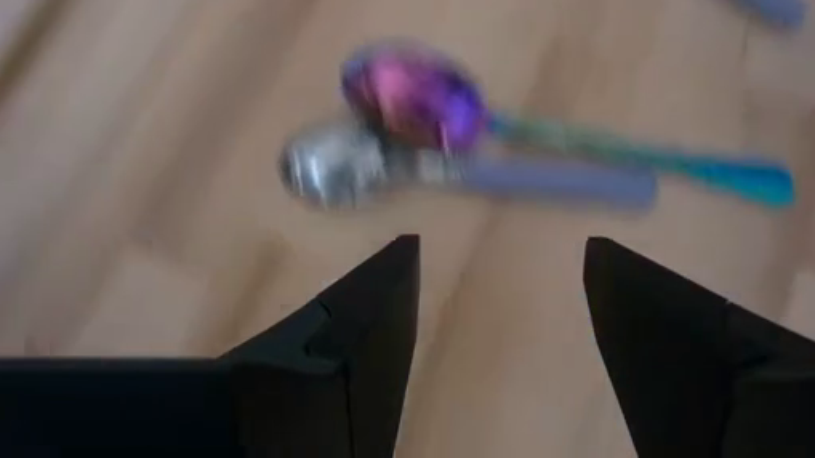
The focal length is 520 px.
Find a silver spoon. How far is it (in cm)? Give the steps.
Pixel: (340, 164)
Edge pixels: (280, 163), (589, 165)
Size in the image = √((589 − 280)² + (165 − 163)²) = 309 px
True size ≈ 13.7 cm
Depth = focal length × true size ÷ size in the image = 520 × 13.7 ÷ 309 = 23.1 cm
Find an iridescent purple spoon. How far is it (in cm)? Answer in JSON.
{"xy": [412, 92], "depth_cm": 21.3}
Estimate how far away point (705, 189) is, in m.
0.24
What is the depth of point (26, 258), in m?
0.21
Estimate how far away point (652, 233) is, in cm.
23.1
